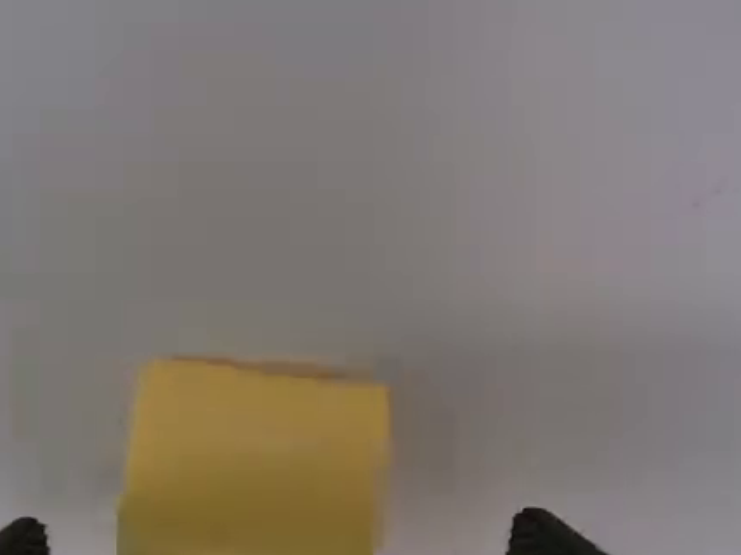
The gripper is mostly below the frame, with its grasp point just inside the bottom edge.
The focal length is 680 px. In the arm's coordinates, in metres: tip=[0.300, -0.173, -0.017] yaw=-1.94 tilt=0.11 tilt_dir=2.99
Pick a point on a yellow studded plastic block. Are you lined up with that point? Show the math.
Yellow studded plastic block: pixel (252, 483)
Going straight down, the gripper lands at: (280, 552)
Gap right in the image ≈ -0.003 m
Gap up in the image ≈ 0.019 m
Image right, in the arm's axes = (cos(yaw), sin(yaw)) = (cos(-1.94), sin(-1.94)) = (-0.361, -0.933)
Image up, in the arm's axes = (-sin(yaw), cos(yaw)) = (0.933, -0.361)
Move = gap right × image right + gap up × image up = -0.003 × (-0.361, -0.933) + 0.019 × (0.933, -0.361) = (0.019, -0.004) m
Target = tip + move = (0.300, -0.173) + (0.019, -0.004) = (0.319, -0.177) m
Distance to move = √(0.019² + (-0.004)²) = 0.019 m
Lined up (within 0.02 m)? 0.019 < 0.02, so yes
